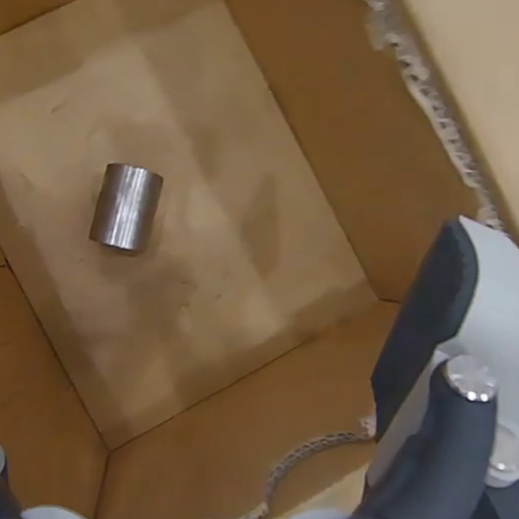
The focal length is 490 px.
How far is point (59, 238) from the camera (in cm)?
32.4
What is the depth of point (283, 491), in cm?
18.6
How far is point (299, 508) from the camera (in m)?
0.173
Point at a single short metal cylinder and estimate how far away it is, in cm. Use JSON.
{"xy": [126, 205], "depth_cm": 29.6}
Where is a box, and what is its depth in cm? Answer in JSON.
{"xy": [487, 4], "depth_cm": 19.6}
